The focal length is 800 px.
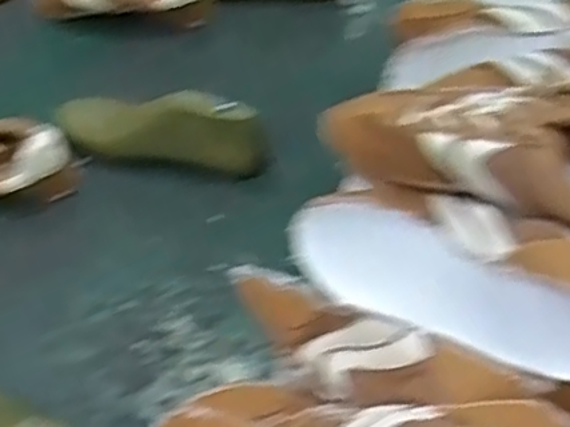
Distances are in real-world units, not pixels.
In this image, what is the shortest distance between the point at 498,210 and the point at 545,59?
0.211m

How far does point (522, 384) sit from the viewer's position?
45.4 centimetres

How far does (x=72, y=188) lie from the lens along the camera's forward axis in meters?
0.841

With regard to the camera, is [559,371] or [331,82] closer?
[559,371]

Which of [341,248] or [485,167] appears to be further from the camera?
[341,248]

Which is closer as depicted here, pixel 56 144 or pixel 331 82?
pixel 56 144

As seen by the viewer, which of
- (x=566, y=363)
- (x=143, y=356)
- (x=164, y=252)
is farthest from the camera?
(x=164, y=252)

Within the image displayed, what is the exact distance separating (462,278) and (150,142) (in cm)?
41.8

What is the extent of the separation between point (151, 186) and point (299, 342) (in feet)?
1.174

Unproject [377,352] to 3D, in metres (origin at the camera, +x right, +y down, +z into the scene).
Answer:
(0.058, 0.087, 0.501)

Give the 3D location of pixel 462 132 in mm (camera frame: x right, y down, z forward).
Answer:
(110, -50, 496)

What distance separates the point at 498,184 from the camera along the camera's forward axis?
487 millimetres

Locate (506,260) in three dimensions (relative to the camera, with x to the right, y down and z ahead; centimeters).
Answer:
(12.8, 2.7, 46.1)

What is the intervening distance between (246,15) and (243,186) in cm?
29.7

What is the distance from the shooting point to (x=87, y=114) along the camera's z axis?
0.832 metres

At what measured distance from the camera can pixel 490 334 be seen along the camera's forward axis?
48.9 cm

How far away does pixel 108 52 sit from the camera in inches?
39.84

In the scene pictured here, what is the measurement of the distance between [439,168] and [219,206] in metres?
0.350

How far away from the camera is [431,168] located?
50.4cm

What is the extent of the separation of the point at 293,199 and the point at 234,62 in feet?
0.861

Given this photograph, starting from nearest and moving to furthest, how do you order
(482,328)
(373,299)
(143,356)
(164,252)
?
1. (482,328)
2. (373,299)
3. (143,356)
4. (164,252)

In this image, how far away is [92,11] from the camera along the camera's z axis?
3.263 ft

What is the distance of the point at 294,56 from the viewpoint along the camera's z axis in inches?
38.04
